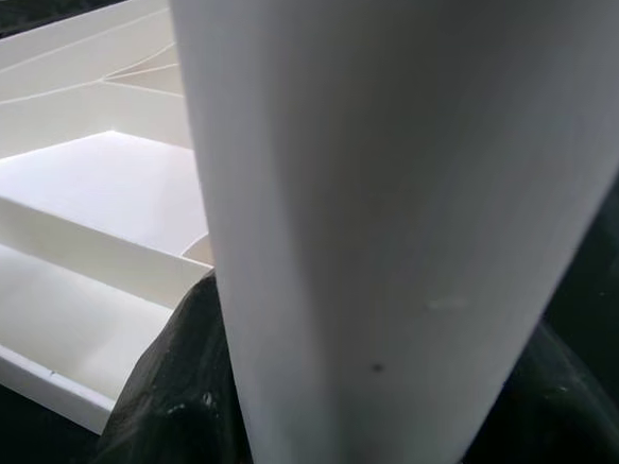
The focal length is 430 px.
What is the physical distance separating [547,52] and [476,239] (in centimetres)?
2.1

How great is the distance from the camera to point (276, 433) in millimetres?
60

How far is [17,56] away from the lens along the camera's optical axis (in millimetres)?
272

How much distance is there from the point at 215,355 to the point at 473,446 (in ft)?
0.132

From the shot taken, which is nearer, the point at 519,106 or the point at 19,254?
the point at 519,106

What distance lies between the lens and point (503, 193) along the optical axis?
0.050 meters

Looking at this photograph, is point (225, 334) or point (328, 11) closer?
point (328, 11)

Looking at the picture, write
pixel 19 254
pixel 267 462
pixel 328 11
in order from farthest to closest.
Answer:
pixel 19 254, pixel 267 462, pixel 328 11

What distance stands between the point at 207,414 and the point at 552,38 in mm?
58

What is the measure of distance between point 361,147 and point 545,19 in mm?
21

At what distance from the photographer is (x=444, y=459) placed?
6.1 cm

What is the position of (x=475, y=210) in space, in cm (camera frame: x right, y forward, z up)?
(1.9, 5.0, 0.2)

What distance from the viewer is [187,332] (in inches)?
2.49

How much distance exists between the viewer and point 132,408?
5.7 centimetres

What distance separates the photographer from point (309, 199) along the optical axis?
2.00 inches

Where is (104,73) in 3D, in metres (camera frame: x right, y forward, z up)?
(-0.139, 0.286, 0.107)

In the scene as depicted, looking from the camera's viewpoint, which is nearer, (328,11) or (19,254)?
(328,11)

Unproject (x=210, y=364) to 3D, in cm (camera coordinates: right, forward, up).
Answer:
(-1.4, 6.0, -1.8)

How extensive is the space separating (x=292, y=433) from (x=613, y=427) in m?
0.041

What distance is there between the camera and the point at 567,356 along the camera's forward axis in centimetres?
6.3

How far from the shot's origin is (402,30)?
0.042m

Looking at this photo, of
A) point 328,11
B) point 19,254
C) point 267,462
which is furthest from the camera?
point 19,254
